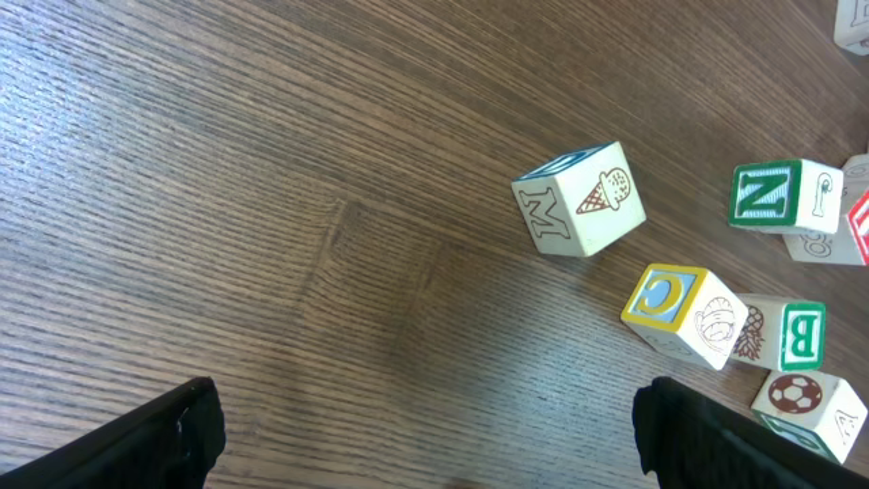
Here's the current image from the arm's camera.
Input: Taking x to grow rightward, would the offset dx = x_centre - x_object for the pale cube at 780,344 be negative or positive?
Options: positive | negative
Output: negative
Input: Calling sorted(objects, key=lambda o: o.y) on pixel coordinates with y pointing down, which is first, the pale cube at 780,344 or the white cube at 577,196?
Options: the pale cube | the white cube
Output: the white cube
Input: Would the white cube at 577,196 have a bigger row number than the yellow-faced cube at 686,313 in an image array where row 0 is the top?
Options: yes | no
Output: no
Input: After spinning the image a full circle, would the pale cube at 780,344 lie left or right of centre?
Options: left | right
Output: right
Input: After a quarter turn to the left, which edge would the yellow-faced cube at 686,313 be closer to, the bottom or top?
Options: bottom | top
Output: top
